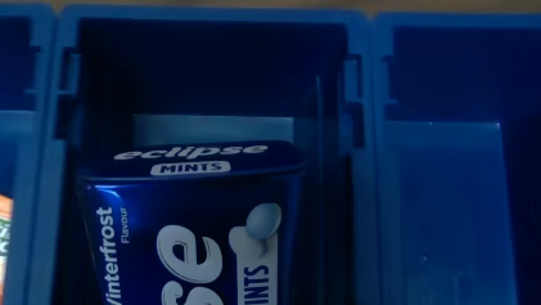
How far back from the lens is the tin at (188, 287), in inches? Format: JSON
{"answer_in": 2.6}
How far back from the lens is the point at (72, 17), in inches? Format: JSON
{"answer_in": 5.2}
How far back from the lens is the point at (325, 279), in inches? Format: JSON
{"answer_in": 5.5}
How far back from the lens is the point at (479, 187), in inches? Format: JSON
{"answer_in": 8.6}
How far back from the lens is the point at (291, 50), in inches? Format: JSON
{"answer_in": 6.2}
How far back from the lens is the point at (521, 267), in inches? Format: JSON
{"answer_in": 8.1}
